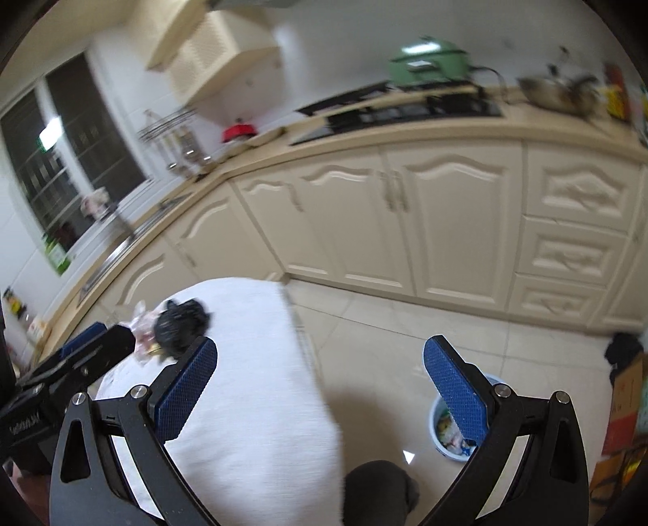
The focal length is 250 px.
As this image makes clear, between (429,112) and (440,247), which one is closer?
(429,112)

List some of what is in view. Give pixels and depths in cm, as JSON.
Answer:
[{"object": "light blue trash bin", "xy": [444, 429], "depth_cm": 54.3}]

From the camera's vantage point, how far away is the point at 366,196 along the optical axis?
2.413ft

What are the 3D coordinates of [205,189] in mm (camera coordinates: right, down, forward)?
(-484, -326, 970)

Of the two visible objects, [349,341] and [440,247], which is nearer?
[440,247]

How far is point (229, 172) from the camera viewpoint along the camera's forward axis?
3.312 ft

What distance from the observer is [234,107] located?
135.2 cm

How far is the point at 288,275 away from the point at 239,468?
4.107 ft

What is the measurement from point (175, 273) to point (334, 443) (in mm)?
961

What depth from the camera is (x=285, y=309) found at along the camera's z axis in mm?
313

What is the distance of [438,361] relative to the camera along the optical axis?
0.313 ft

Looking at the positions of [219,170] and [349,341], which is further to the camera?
[219,170]

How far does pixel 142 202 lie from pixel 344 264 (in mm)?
1204

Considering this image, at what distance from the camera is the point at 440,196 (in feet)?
1.931

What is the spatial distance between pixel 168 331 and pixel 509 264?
840 millimetres

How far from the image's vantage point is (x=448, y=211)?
60.5 cm

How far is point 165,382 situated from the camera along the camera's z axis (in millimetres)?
73

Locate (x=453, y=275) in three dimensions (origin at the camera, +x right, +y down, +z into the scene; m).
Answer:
(0.456, 0.034, 0.754)
